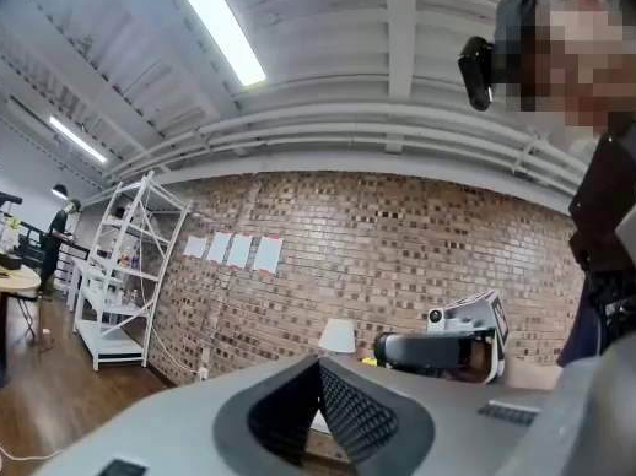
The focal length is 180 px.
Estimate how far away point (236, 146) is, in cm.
169.7
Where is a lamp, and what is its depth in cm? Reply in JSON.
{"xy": [335, 336], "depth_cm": 96.7}
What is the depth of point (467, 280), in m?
1.070
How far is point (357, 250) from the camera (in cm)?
133.0
